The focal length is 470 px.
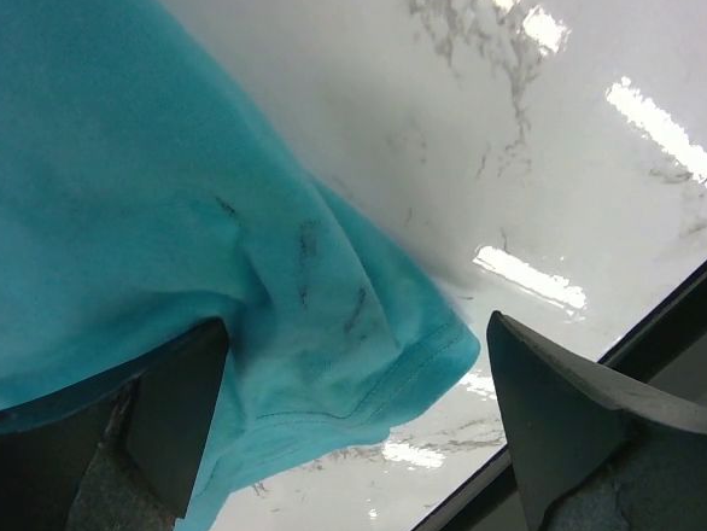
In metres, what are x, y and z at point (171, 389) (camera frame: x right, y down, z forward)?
(-0.041, 0.028, 0.108)

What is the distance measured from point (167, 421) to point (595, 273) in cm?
14.6

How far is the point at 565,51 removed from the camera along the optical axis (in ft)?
0.398

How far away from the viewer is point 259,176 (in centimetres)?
12.1

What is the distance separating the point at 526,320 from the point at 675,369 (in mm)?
88

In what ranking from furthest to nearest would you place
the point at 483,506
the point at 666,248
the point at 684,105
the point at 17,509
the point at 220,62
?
the point at 483,506 → the point at 666,248 → the point at 684,105 → the point at 220,62 → the point at 17,509

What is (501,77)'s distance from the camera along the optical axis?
0.401 ft

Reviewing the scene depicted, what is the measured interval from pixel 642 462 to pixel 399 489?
179mm

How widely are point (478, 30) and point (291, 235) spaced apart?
7.0cm

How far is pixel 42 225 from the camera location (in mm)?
121

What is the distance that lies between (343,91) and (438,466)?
17.7 cm

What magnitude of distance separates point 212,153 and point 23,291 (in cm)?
6.7

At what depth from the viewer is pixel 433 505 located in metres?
0.241

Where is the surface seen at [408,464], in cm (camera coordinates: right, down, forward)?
(2.5, 9.1, 21.6)

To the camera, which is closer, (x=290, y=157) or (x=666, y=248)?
(x=290, y=157)

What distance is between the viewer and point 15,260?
0.409ft

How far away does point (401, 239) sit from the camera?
0.146m

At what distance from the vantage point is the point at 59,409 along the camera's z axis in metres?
0.078

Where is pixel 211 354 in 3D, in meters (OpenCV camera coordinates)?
(-0.040, 0.025, 0.135)

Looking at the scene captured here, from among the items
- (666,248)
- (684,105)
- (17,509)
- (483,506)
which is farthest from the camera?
(483,506)

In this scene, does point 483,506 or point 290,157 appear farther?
point 483,506

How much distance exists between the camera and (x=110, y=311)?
13.6 cm

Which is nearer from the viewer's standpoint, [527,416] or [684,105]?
[527,416]
